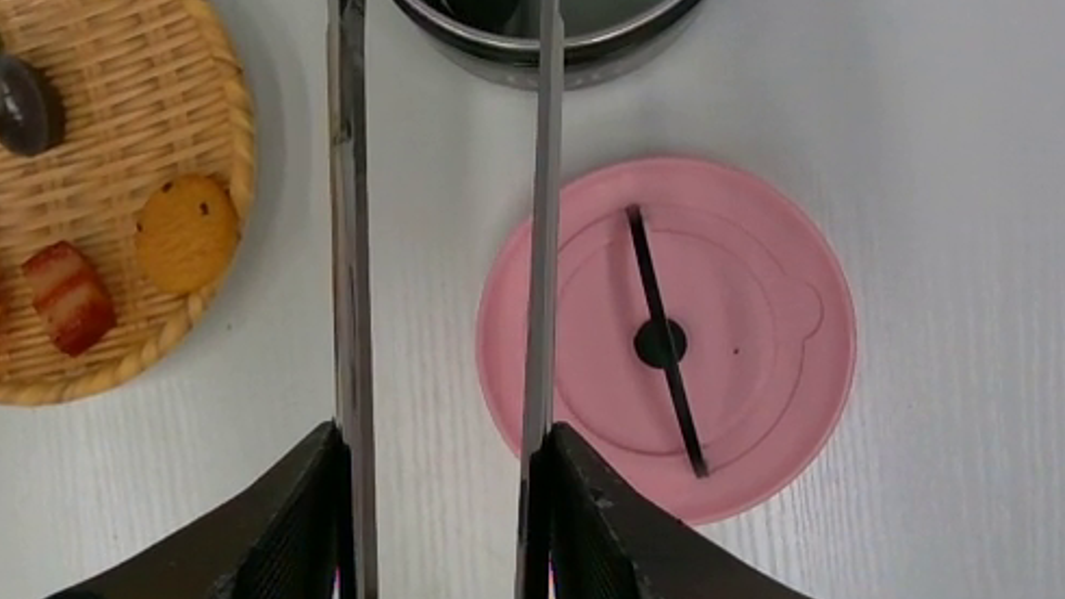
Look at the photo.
Q: Width across the pink lid, please.
A: 9.4 centimeters
Q: Distance of the pink lid from the lens?
A: 27.5 centimeters
Q: Looking at this photo, what's the depth of the round orange biscuit at (189, 224)?
A: 28.6 centimeters
